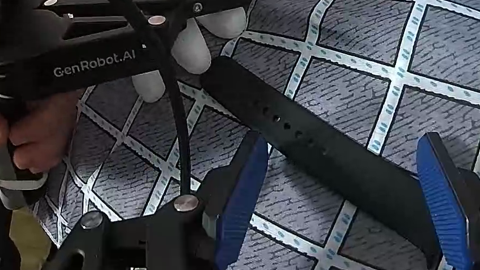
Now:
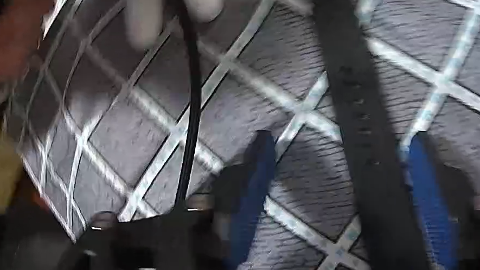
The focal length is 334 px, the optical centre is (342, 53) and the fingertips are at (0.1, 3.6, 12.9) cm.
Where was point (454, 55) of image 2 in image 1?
[402, 46]
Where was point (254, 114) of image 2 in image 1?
[232, 139]
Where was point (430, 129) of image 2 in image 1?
[394, 122]
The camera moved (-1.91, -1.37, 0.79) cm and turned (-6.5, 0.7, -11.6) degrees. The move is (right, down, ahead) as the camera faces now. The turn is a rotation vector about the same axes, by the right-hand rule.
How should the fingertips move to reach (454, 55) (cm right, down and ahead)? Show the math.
In image 1: (402, 46)
Lens distortion: small
Without the rotation = (402, 46) rotated by (6.5, -0.7, 11.6) degrees = (402, 20)
Shift in x = 402 - 454 = -52 px
Pixels from centre = 402 - 342 = 60 px
Depth = (focal length · move right - pixels from centre · move ahead) / shift = (334 · (-1.91) - 60 · 0.79) / (-52) = (-637.94 - 47.4) / (-52) = -685.34 / (-52) = 13.2 cm
Right of the camera ≈ 4.6 cm
Down from the camera ≈ 0.0 cm
Offset = (right, down, depth) - fingertips = (4.6, 0.0, 13.2) - (0.1, 3.6, 12.9) = (4.5, -3.6, 0.3) cm
Would the fingertips close on that exact spot? no
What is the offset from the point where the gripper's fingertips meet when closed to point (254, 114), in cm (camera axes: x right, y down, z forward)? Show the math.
In image 1: (232, 139)
Lens distortion: small
Without the rotation = (232, 139) rotated by (6.5, -0.7, 11.6) degrees = (218, 76)
Shift in y = 76 - 114 = -38 px
Pixels from centre = 76 - 53 = 23 px
Depth = (focal length · move down - pixels from centre · move ahead) / shift = (334 · (-1.37) - 23 · 0.79) / (-38) = (-457.58 - 18.17) / (-38) = -475.75 / (-38) = 12.5 cm
Right of the camera ≈ -3.4 cm
Down from the camera ≈ 2.4 cm
Offset = (right, down, depth) - fingertips = (-3.4, 2.4, 12.5) - (0.1, 3.6, 12.9) = (-3.5, -1.2, -0.4) cm
Would the fingertips close on that exact spot? maybe
